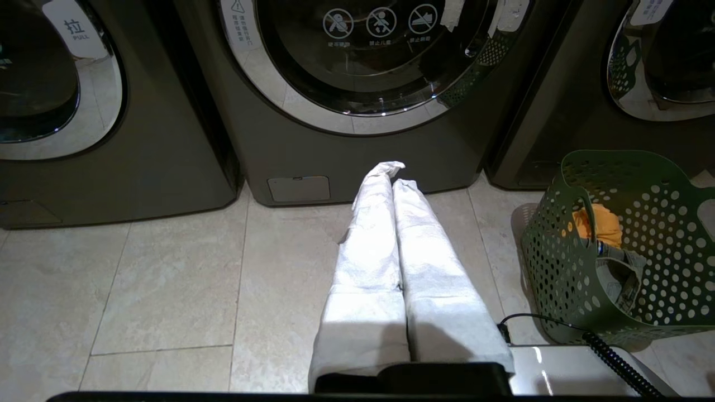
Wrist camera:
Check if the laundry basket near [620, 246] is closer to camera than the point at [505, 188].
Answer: Yes.
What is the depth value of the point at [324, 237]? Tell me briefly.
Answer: Looks like 103 centimeters.
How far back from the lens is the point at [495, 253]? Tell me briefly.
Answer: Around 100 centimeters.
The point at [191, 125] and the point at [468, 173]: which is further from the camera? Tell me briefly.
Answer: The point at [468, 173] is farther.
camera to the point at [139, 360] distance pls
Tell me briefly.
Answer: That's 85 centimeters.
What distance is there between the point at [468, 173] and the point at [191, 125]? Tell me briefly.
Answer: Just about 73 centimeters.
